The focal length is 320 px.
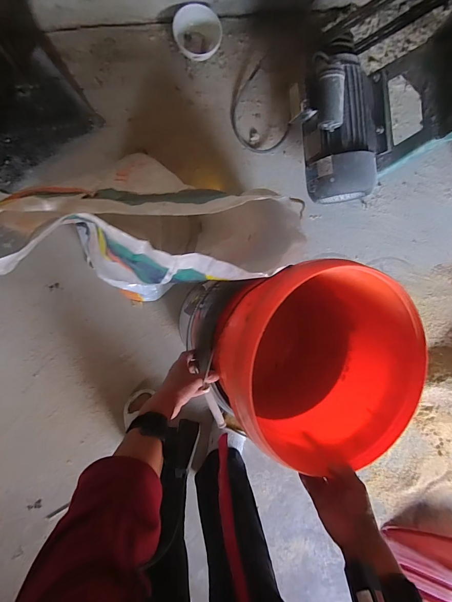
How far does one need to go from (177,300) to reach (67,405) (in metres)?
0.43

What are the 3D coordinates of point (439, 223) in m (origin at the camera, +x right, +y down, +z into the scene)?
(0.685, -0.249, 1.021)

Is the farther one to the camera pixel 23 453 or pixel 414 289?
pixel 414 289

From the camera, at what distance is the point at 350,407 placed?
0.59 m

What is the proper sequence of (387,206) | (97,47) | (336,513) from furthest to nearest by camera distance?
1. (387,206)
2. (97,47)
3. (336,513)

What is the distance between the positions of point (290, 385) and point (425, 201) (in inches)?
29.27

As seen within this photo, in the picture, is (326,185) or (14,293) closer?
(326,185)

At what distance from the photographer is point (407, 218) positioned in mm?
1007

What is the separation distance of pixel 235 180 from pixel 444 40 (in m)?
0.52

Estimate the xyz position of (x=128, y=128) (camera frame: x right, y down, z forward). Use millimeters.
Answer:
(-265, -469, 865)

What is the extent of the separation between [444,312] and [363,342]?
63.9 centimetres

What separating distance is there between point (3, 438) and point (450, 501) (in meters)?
1.46

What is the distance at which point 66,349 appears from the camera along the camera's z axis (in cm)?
88.7

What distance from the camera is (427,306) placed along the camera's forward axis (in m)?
1.04

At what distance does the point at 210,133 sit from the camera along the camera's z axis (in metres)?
0.89

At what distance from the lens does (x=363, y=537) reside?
408 mm

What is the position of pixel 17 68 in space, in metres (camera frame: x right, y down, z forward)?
(-0.506, -0.566, 0.775)

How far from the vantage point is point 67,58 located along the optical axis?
0.82 metres

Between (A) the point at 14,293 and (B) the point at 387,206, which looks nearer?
(A) the point at 14,293

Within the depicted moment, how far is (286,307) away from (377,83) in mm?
568

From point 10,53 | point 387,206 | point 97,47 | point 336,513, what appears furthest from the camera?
point 387,206

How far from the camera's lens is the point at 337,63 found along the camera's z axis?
0.69 meters

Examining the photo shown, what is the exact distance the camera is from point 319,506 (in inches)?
18.40
